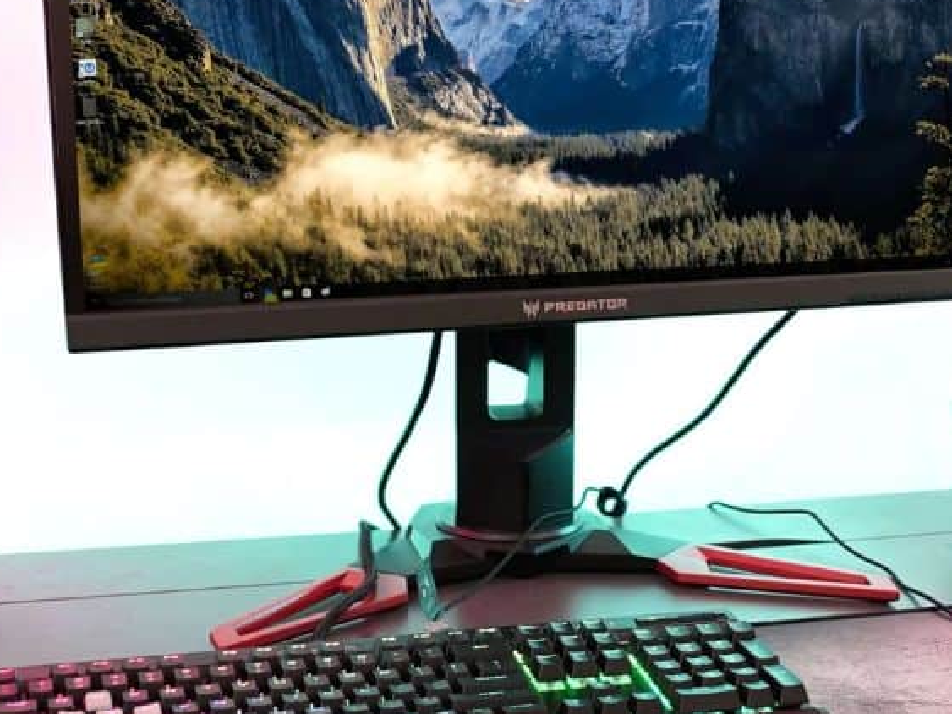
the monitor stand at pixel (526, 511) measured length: 0.4 m
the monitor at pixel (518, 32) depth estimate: 1.8 m
